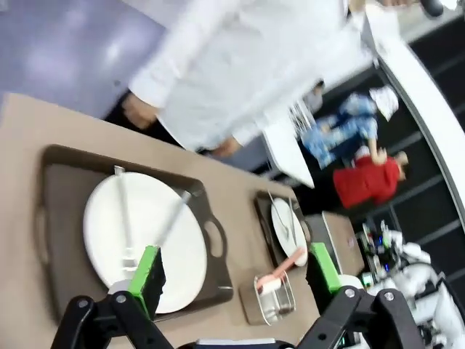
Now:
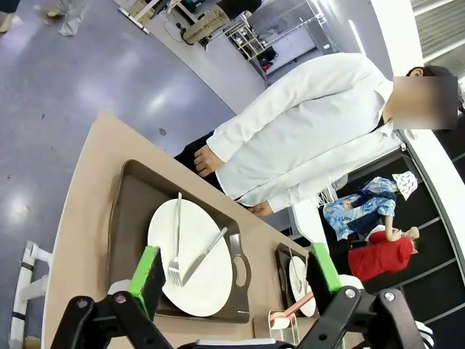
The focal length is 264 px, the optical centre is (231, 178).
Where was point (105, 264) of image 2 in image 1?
[44, 285]
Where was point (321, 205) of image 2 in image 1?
[298, 133]
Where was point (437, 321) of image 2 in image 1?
[432, 242]
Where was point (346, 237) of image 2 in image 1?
[329, 163]
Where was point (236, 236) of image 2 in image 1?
[202, 198]
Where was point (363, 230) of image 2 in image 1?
[346, 154]
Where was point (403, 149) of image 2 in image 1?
[377, 67]
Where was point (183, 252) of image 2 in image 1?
[137, 239]
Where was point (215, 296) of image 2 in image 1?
[189, 278]
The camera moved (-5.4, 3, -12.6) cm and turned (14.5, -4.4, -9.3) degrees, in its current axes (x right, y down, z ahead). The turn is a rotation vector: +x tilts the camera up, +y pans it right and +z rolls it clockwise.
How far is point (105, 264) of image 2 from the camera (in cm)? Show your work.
Match in image 1: (44, 285)
Lens distortion: too large to triangulate
Depth by eye ~ 37.6 cm
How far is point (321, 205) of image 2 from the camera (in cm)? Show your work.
Match in image 1: (298, 133)
Lens distortion: small
Corrected for the turn = (298, 133) rotated by (-14.5, 4.4, 9.3) degrees = (321, 213)
Disparity in y = 213 - 205 = 8 px, too small to triangulate
Depth by eye ~ 206.2 cm
